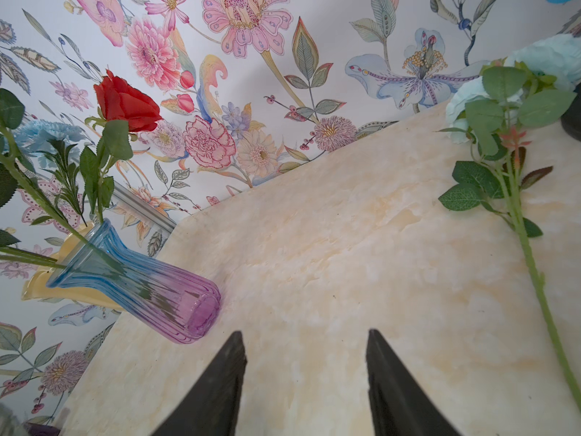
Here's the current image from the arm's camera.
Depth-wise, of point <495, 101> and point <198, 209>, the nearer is point <495, 101>.
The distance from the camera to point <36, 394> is 66.4 cm.
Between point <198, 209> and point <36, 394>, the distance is 57.4 cm.
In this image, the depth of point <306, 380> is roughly 27.2 cm.
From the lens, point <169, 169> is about 70.8 cm away.
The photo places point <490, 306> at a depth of 20.1 cm.
